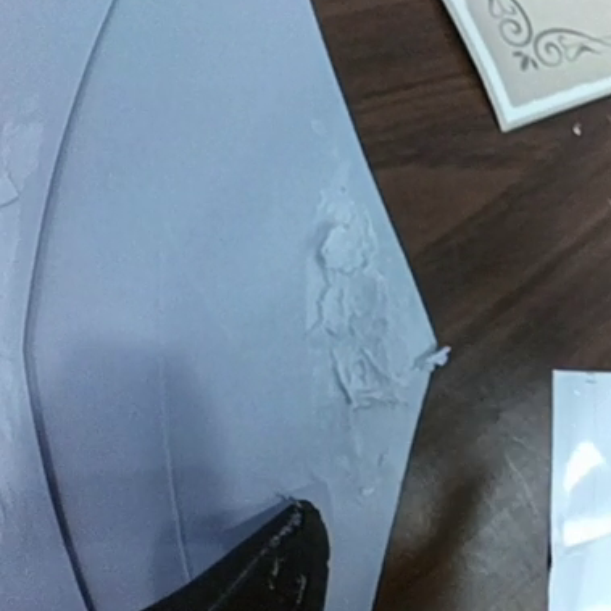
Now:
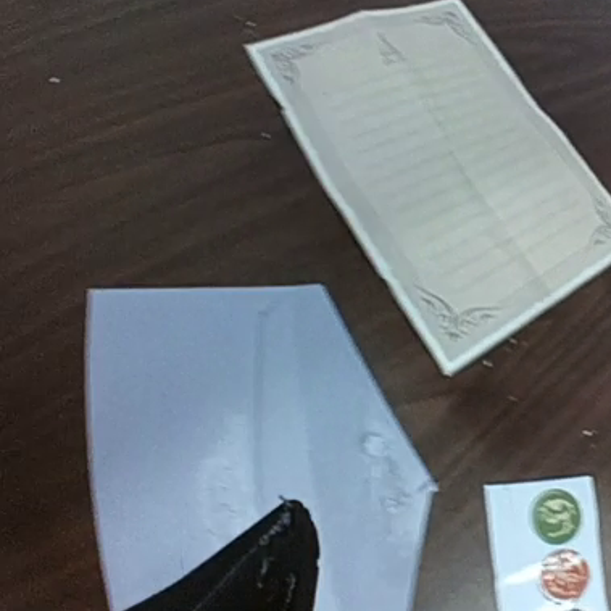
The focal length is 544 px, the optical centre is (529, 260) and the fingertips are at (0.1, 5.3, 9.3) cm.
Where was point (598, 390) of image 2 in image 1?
out of view
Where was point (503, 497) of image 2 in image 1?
[585, 394]
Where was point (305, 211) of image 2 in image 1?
out of view
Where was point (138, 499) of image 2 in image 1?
out of view
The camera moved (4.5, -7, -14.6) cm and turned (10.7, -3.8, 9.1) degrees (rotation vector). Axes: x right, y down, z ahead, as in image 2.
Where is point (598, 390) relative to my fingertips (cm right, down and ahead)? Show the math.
In image 1: out of view, so can't triangulate
Depth ≈ 33.4 cm
Right of the camera ≈ 4.3 cm
Down from the camera ≈ 8.2 cm
From the fingertips = (right, down, depth) − fingertips = (4.3, 8.2, 33.4) − (0.1, 5.3, 9.3) = (4.2, 2.9, 24.1) cm
Would the fingertips close on that exact spot? no
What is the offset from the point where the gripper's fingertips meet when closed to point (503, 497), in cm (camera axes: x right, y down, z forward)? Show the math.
In image 1: (585, 394)
Lens distortion: large, but it has little effect on this depth
With the camera's turn undone = (585, 394) rotated by (-10.7, 3.8, -9.1) degrees = (657, 495)
Shift in x = 657 − 503 = 154 px
Pixels from centre = 657 − 529 = 128 px
Depth = (focal length × move right − pixels from centre × move ahead) / shift = (544 × 4.5 − 128 × (-14.6)) / 154 = (2448 − (-1868.8)) / 154 = 4316.8 / 154 = 28.0 cm
Right of the camera ≈ -1.4 cm
Down from the camera ≈ 13.1 cm
From the fingertips = (right, down, depth) − fingertips = (-1.4, 13.1, 28.0) − (0.1, 5.3, 9.3) = (-1.5, 7.8, 18.7) cm
Would the fingertips close on that exact spot? no
